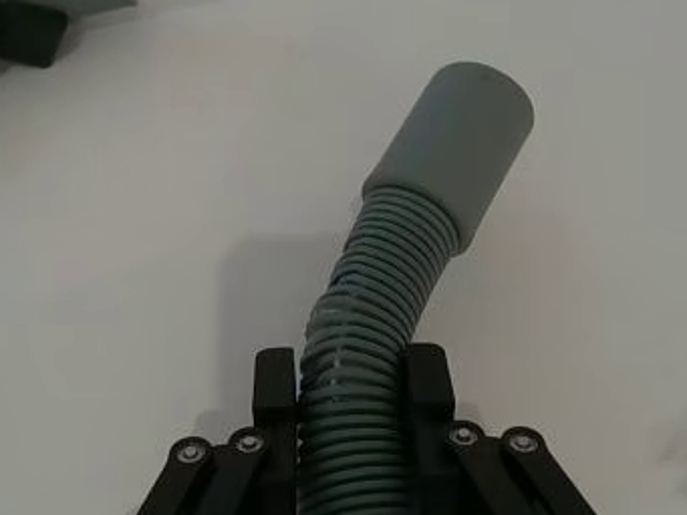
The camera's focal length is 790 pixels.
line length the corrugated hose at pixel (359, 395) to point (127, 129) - 10.3 cm
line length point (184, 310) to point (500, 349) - 7.3 cm
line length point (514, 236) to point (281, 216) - 5.7 cm
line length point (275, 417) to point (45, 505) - 5.4 cm
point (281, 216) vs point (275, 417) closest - Point (275, 417)
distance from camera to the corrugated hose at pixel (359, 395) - 15.8 cm
